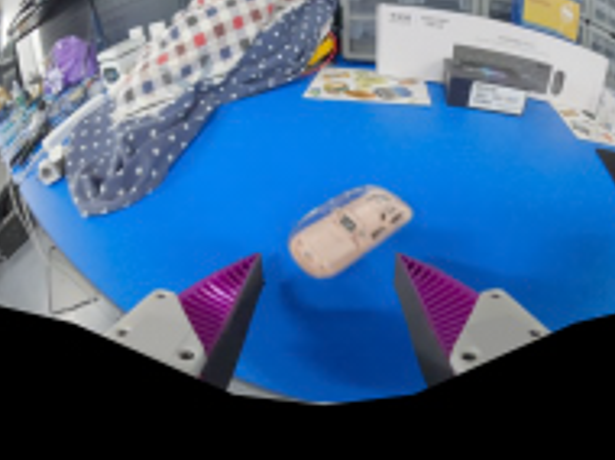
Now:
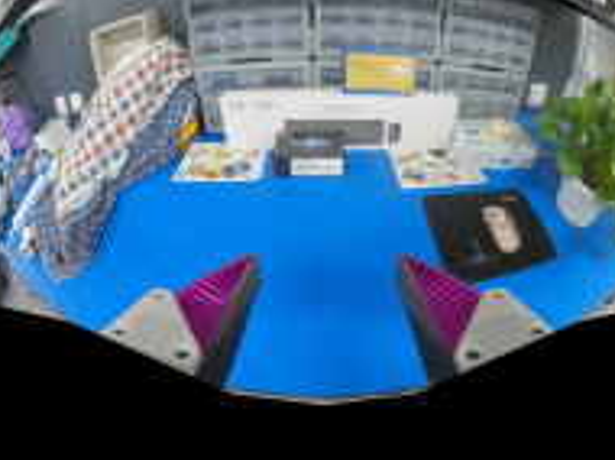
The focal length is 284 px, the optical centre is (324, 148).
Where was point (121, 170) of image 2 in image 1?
[227, 75]
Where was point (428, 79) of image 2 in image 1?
[581, 35]
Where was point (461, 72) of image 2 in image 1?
[603, 37]
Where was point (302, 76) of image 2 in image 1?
[470, 2]
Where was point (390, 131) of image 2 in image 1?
[554, 79]
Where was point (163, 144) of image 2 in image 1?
[294, 52]
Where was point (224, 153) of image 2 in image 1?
[371, 79]
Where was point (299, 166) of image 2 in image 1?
[479, 94]
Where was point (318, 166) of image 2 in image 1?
[500, 98]
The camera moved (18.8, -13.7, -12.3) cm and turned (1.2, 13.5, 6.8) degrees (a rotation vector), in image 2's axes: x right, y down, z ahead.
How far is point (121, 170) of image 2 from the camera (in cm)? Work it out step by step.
In image 1: (227, 75)
Lens distortion: too large to triangulate
Depth ≈ 52.3 cm
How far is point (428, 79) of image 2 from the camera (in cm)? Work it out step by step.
In image 1: (581, 35)
Lens distortion: too large to triangulate
Depth ≈ 62.6 cm
